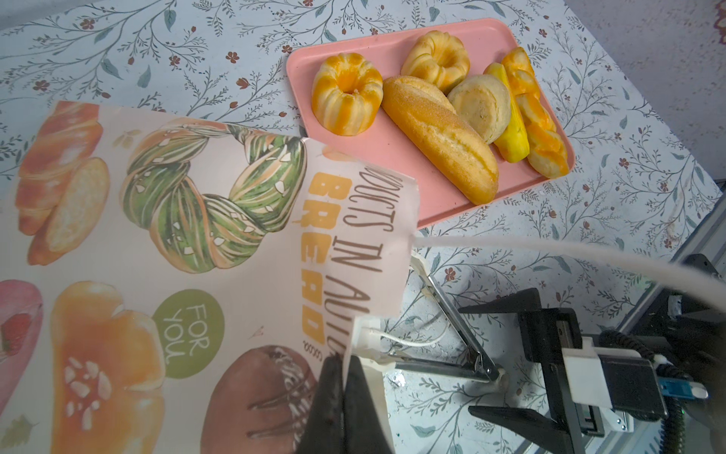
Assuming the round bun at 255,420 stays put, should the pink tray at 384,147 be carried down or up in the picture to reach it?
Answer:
Down.
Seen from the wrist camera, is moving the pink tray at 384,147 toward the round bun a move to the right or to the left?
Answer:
Left.
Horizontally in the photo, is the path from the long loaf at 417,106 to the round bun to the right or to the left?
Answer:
Left.
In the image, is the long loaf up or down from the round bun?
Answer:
Up.
